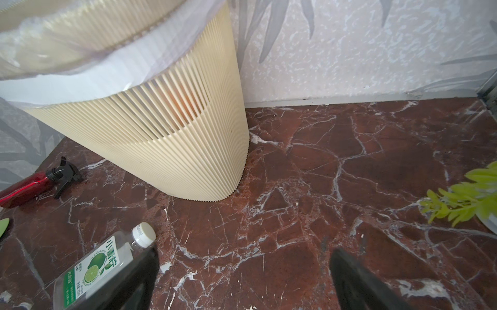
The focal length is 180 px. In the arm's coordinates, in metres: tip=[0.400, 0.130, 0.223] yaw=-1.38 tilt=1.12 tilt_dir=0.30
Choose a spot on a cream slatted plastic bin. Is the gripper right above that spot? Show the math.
Cream slatted plastic bin: at (169, 129)
Where the gripper would land: (273, 280)
Error right in the picture ≈ -0.073 m
Error up in the picture ≈ 0.111 m
Picture right, in the arm's axes = (cos(yaw), sin(yaw)) = (cos(-1.38), sin(-1.38)) = (0.190, -0.982)
Picture up, in the arm's axes = (-sin(yaw), cos(yaw)) = (0.982, 0.190)
Move = error right * picture right + error up * picture up = -0.073 * (0.190, -0.982) + 0.111 * (0.982, 0.190) = (0.095, 0.093) m
New position = tip + move = (0.400, 0.130) + (0.095, 0.093) = (0.495, 0.223) m
Length of the move = sqrt(0.095^2 + 0.093^2) = 0.133 m
Lined up (within 0.02 m)? 0.133 >= 0.02, so no
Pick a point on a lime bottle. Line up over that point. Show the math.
Lime bottle: at (81, 280)
Where the gripper would land: (273, 280)
Error right in the picture ≈ -0.303 m
Error up in the picture ≈ 0.006 m
Picture right, in the arm's axes = (cos(yaw), sin(yaw)) = (cos(-1.38), sin(-1.38)) = (0.190, -0.982)
Picture up, in the arm's axes = (-sin(yaw), cos(yaw)) = (0.982, 0.190)
Move = error right * picture right + error up * picture up = -0.303 * (0.190, -0.982) + 0.006 * (0.982, 0.190) = (-0.052, 0.299) m
New position = tip + move = (0.400, 0.130) + (-0.052, 0.299) = (0.348, 0.429) m
Length of the move = sqrt((-0.052)^2 + 0.299^2) = 0.303 m
Lined up before moving (within 0.02 m)? 0.303 >= 0.02, so no
